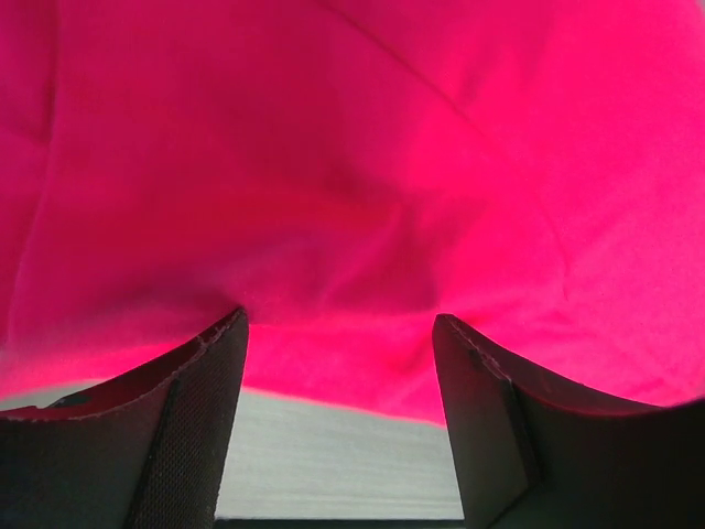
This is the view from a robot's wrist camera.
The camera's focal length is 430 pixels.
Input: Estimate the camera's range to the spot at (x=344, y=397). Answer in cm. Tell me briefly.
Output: Roughly 21.0 cm.
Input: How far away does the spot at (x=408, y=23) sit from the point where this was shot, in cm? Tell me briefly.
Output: It's about 11.4 cm away.
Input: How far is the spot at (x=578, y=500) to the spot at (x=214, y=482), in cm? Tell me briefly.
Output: Somewhere around 8.5 cm.
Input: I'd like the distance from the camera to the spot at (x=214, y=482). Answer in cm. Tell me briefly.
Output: Somewhere near 10.9 cm.
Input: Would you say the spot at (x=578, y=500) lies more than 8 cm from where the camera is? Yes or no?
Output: No.
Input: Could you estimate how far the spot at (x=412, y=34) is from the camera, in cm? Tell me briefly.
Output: I'd estimate 11.6 cm.
